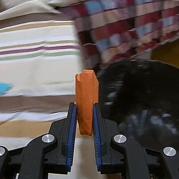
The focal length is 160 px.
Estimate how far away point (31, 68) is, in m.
0.255
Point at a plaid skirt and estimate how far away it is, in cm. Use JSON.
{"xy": [136, 21], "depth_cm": 74.2}
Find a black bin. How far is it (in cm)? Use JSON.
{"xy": [157, 105], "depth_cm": 37.8}
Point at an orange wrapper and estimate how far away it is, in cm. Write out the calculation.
Pixel: (86, 98)
Opposite edges: (86, 70), (86, 135)
Size in pixels = 135 - 70 = 65 px
True size ≈ 5.1 cm
Distance from the camera = focal length · true size / size in pixels = 160 · 5.1 / 65 = 12.6 cm
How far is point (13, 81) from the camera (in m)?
0.234
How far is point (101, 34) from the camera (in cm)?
65.6
